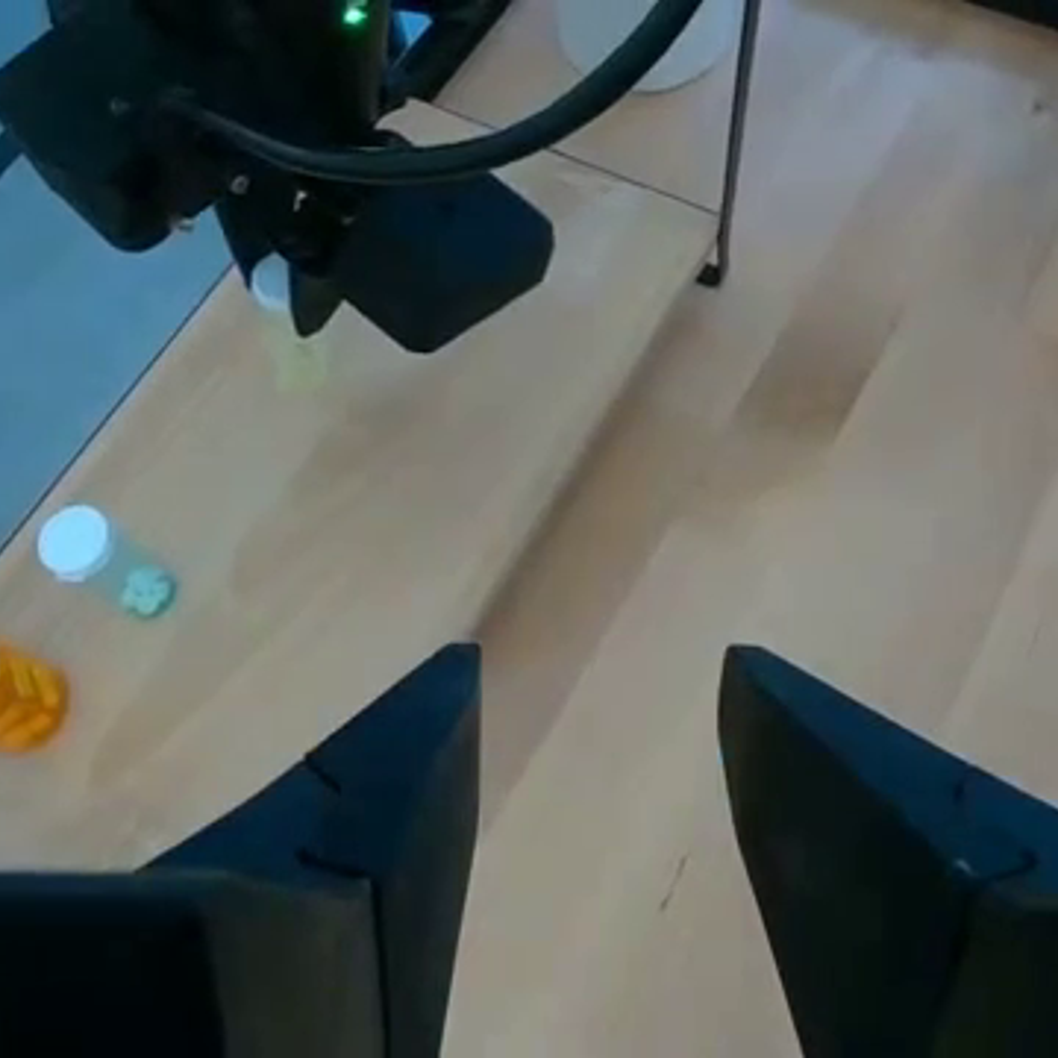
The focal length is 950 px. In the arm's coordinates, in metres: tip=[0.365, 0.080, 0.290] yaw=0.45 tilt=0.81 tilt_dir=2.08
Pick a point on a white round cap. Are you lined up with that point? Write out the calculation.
White round cap: pixel (77, 530)
Going straight down, the gripper lands at: (588, 918)
Offset right in the picture ≈ -0.181 m
Offset up in the picture ≈ 0.123 m
Picture right, in the arm's axes = (cos(yaw), sin(yaw)) = (cos(0.45), sin(0.45)) = (0.900, 0.435)
Picture up, in the arm's axes = (-sin(yaw), cos(yaw)) = (-0.435, 0.900)
Move = offset right × picture right + offset up × picture up = -0.181 × (0.900, 0.435) + 0.123 × (-0.435, 0.900) = (-0.216, 0.032) m
Target = tip + move = (0.365, 0.080) + (-0.216, 0.032) = (0.149, 0.112) m
Distance to move = √((-0.216)² + 0.032²) = 0.218 m
Lined up (within 0.02 m)? 0.218 ≥ 0.02, so no
